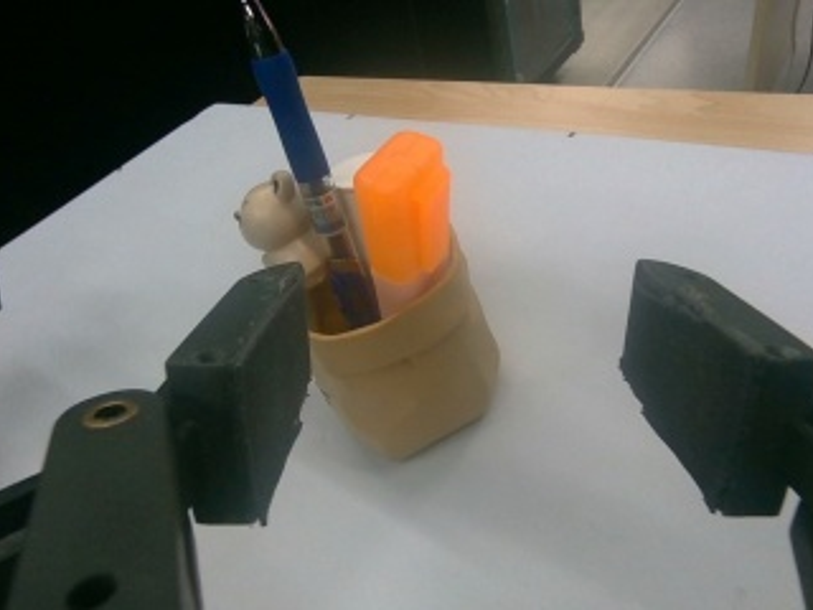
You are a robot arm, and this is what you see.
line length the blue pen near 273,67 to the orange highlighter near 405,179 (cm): 5.5
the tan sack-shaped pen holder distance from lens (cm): 18.1
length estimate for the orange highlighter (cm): 4.7
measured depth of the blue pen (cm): 15.7
